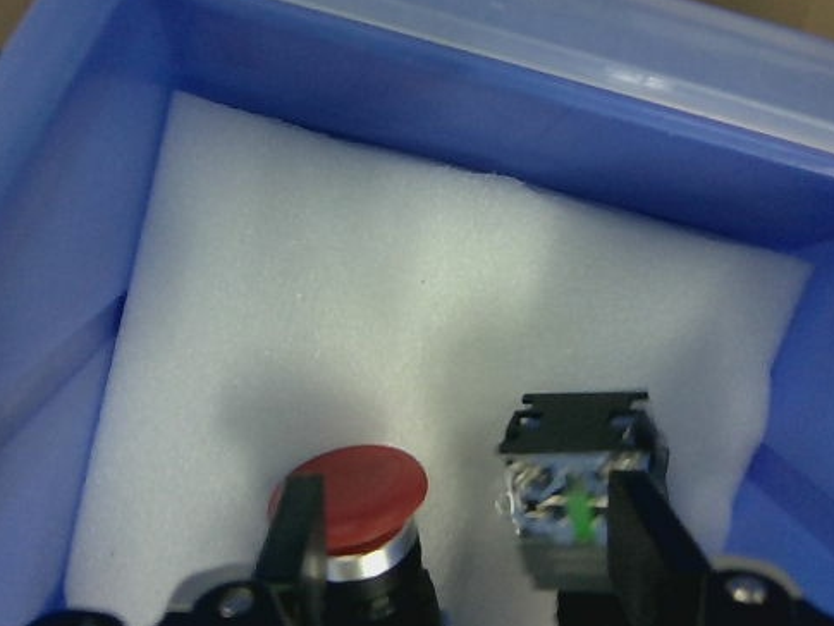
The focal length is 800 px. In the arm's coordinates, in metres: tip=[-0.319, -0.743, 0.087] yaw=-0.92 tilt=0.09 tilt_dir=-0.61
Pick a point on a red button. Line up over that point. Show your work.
Red button: at (377, 484)
Where the gripper would land: (434, 426)
Gap right in the picture ≈ -0.016 m
Gap up in the picture ≈ -0.005 m
Picture right, in the arm's axes = (cos(yaw), sin(yaw)) = (cos(-0.92), sin(-0.92)) = (0.606, -0.796)
Picture up, in the arm's axes = (-sin(yaw), cos(yaw)) = (0.796, 0.606)
Move = gap right × picture right + gap up × picture up = -0.016 × (0.606, -0.796) + (-0.005) × (0.796, 0.606) = (-0.014, 0.010) m
New position = tip + move = (-0.319, -0.743) + (-0.014, 0.010) = (-0.333, -0.733) m
Distance to move = √((-0.014)² + 0.010²) = 0.017 m
Lined up before the move (within 0.02 m)? 0.017 < 0.02, so yes
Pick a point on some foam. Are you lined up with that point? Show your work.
Foam: at (336, 293)
Where the gripper would land: (434, 426)
Gap right in the picture ≈ -0.024 m
Gap up in the picture ≈ 0.037 m
Picture right, in the arm's axes = (cos(yaw), sin(yaw)) = (cos(-0.92), sin(-0.92)) = (0.606, -0.796)
Picture up, in the arm's axes = (-sin(yaw), cos(yaw)) = (0.796, 0.606)
Move = gap right × picture right + gap up × picture up = -0.024 × (0.606, -0.796) + 0.037 × (0.796, 0.606) = (0.015, 0.042) m
New position = tip + move = (-0.319, -0.743) + (0.015, 0.042) = (-0.304, -0.701) m
Distance to move = √(0.015² + 0.042²) = 0.045 m
Lined up (within 0.02 m)? 0.045 ≥ 0.02, so no
